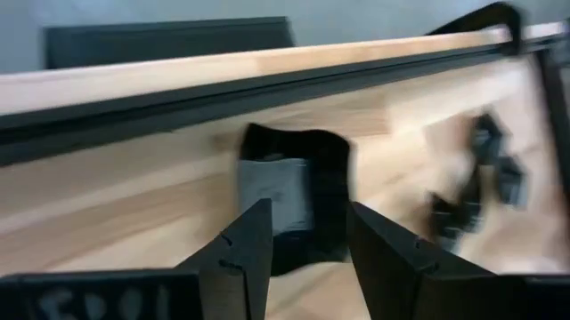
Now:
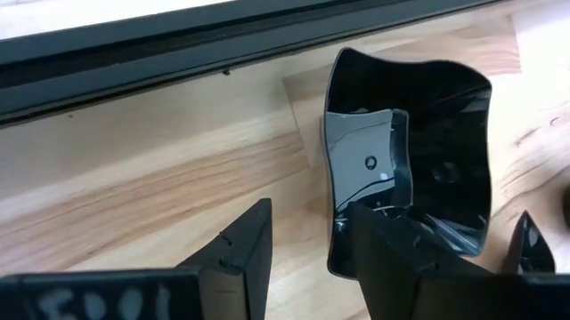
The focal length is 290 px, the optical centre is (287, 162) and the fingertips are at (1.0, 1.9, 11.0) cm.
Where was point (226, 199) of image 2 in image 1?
[164, 223]
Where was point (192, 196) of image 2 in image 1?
[140, 219]
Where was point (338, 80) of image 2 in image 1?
[249, 140]
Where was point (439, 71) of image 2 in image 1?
[317, 136]
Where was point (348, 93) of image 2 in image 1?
[256, 149]
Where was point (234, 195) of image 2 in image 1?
[171, 220]
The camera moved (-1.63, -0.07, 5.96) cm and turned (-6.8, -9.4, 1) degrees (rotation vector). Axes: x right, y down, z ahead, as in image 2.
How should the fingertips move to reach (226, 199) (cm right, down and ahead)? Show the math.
In image 1: (164, 223)
Lens distortion: small, but there's too little parallax to triangulate reliably
Estimated depth ≈ 12.4 cm
Right of the camera = (x - centre x) × depth / focal length = (226 - 287) × 12.4 / 290 = -2.6 cm
Down from the camera = (y - centre y) × depth / focal length = (199 - 162) × 12.4 / 290 = 1.6 cm
Offset = (right, down, depth) - fingertips = (-2.6, 1.6, 12.4) - (1.0, 1.9, 11.0) = (-3.6, -0.3, 1.4) cm
Would closing now pinch that exact spot? maybe
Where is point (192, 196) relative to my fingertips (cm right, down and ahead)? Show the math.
In image 1: (140, 219)
Lens distortion: small, but there's too little parallax to triangulate reliably
Estimated depth ≈ 11.9 cm
Right of the camera = (x - centre x) × depth / focal length = (192 - 287) × 11.9 / 290 = -3.9 cm
Down from the camera = (y - centre y) × depth / focal length = (196 - 162) × 11.9 / 290 = 1.4 cm
Offset = (right, down, depth) - fingertips = (-3.9, 1.4, 11.9) - (1.0, 1.9, 11.0) = (-4.9, -0.5, 0.9) cm
Would closing now pinch that exact spot? maybe
